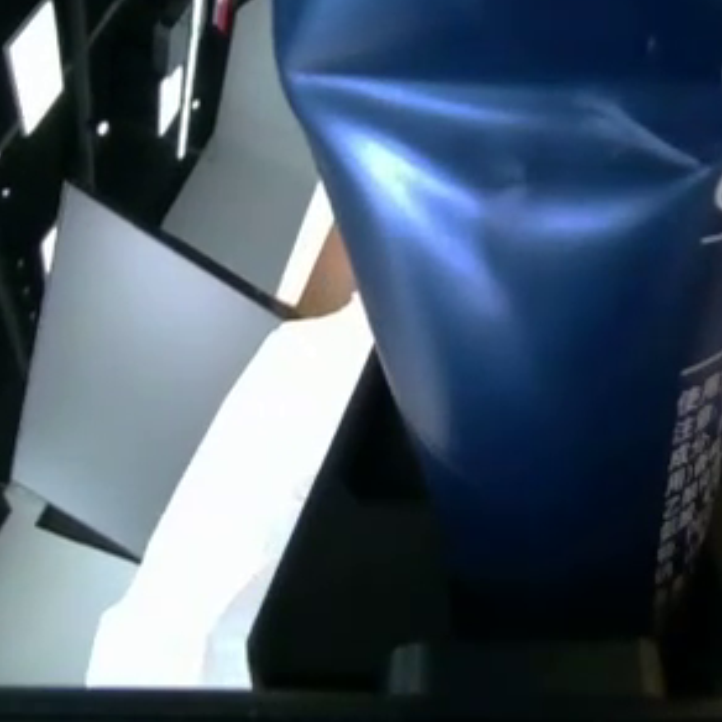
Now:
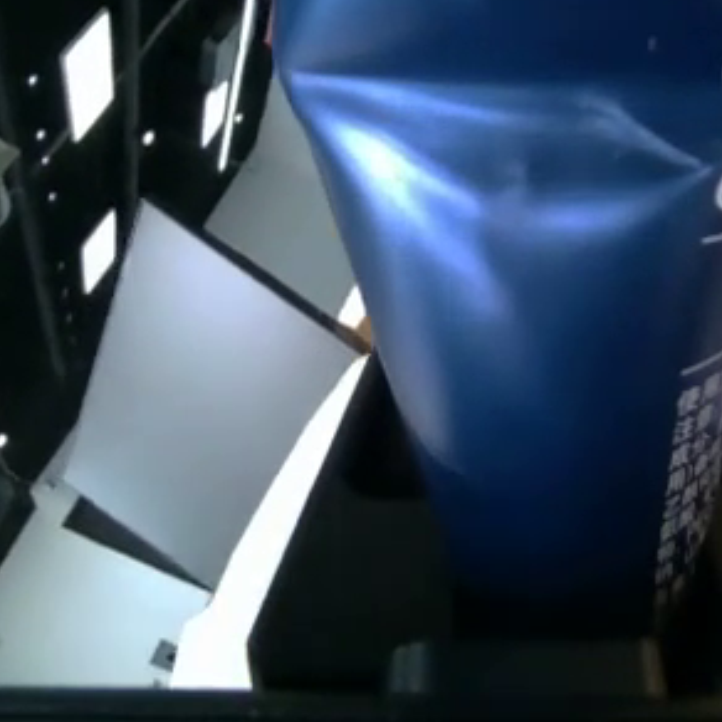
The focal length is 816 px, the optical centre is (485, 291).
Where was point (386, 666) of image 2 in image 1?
on the gripper
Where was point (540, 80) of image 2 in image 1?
on the gripper
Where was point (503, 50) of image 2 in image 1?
on the gripper
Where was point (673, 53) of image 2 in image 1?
on the gripper
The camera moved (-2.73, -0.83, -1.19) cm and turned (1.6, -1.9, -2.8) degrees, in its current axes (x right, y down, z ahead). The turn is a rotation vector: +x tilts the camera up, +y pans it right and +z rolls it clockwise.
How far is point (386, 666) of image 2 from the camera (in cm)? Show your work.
In image 1: it moves with the camera, so can't triangulate
Depth by eye ≈ 6.6 cm
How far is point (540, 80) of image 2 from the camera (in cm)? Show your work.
In image 1: it moves with the camera, so can't triangulate
Depth by eye ≈ 5.1 cm
